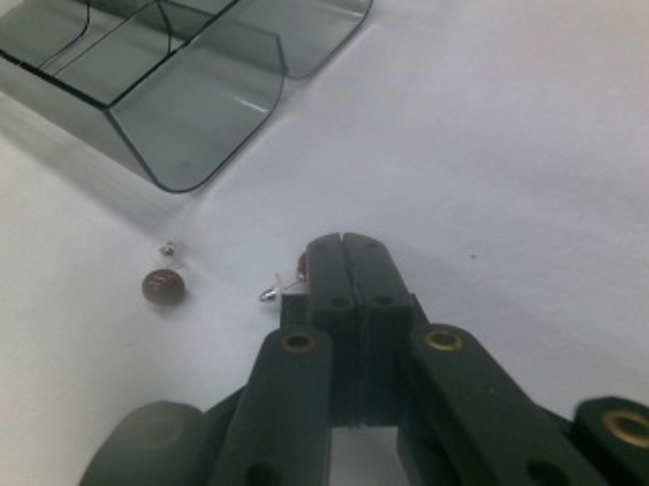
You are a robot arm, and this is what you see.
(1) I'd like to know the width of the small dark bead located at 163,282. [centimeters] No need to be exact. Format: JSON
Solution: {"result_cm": 1}
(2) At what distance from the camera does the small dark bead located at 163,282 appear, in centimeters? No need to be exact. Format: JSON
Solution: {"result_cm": 12}
